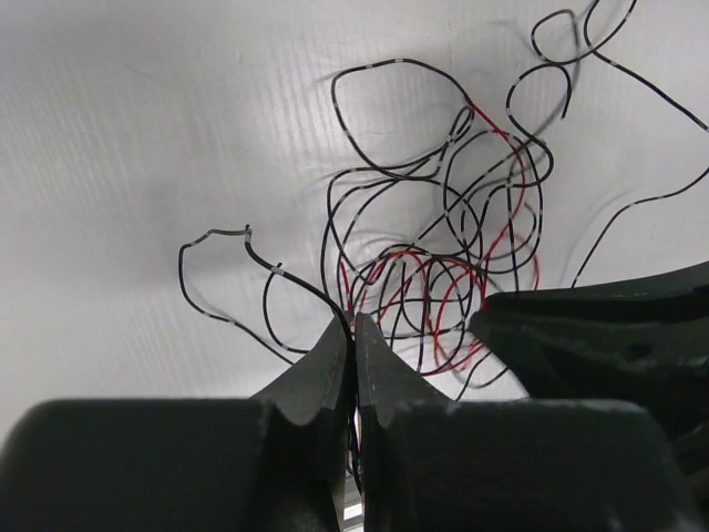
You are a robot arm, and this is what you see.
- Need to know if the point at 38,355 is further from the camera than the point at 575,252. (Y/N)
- N.
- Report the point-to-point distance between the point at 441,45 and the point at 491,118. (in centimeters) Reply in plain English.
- The segment joining the point at 441,45 and the point at 491,118 has a length of 4.0 cm.
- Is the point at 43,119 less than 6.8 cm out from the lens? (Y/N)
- N.
